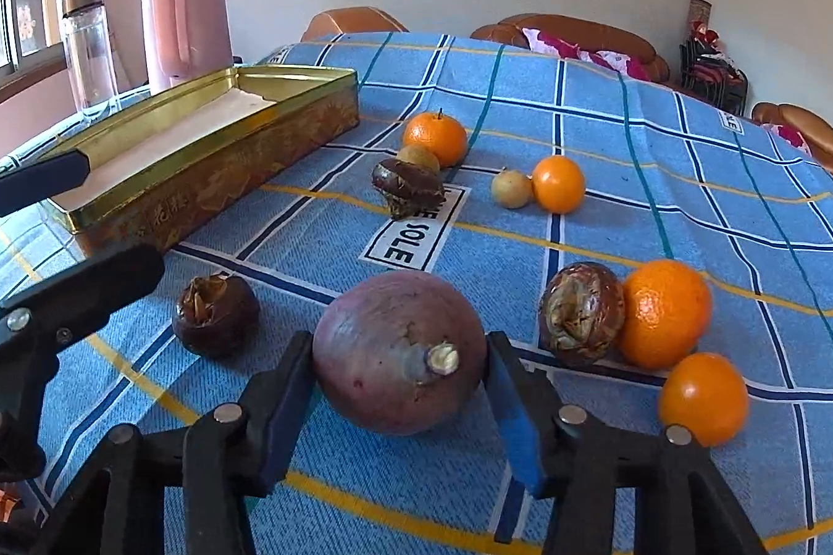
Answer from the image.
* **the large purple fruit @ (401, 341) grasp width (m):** 0.048
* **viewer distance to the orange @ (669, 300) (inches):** 4.4
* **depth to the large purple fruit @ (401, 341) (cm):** 9.1
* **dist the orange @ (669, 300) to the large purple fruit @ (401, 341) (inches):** 4.0
